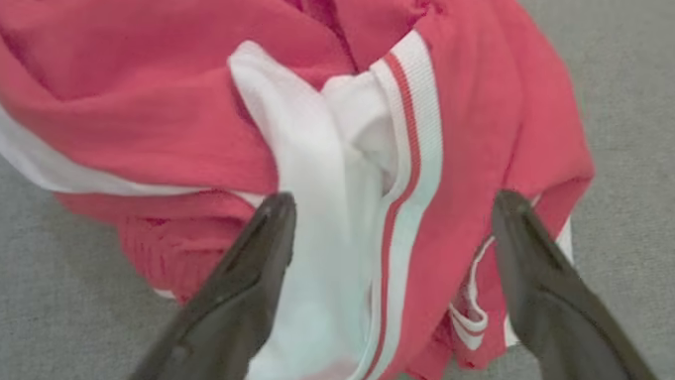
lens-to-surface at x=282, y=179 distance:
15.7cm.
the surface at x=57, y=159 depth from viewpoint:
17.8cm.
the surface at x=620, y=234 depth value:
31.6cm.
